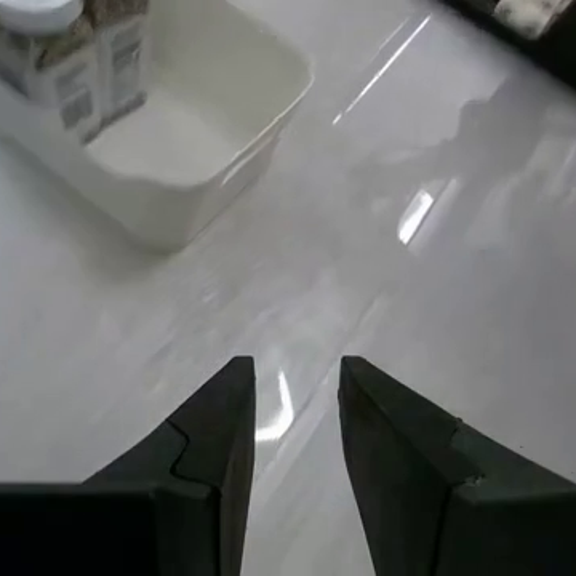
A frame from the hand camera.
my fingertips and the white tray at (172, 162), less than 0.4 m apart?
yep

